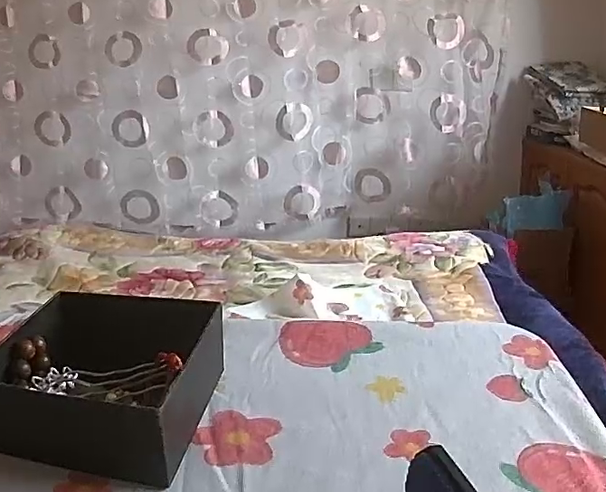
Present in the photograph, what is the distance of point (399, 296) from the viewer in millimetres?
1198

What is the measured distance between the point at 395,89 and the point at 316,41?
1.161 ft

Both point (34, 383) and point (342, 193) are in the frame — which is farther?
point (342, 193)

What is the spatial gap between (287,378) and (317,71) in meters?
1.854

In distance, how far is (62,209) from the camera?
2.165 metres

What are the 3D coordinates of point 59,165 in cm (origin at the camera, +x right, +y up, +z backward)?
(-97.9, 34.7, -210.8)

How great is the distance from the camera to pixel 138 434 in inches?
10.44

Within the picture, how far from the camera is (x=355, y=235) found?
2293mm

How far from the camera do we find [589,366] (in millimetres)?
915

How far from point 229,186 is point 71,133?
0.677 meters

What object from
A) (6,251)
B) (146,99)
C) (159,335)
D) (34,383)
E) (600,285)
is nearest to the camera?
(34,383)

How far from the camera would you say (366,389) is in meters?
0.381

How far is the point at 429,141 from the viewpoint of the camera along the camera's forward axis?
7.089 feet

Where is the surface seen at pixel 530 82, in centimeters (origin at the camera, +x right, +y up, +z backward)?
(96.1, 67.3, -210.4)

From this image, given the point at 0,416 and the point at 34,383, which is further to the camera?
the point at 34,383

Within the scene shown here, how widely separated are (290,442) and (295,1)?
1.968 m

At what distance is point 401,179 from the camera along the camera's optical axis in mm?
2210
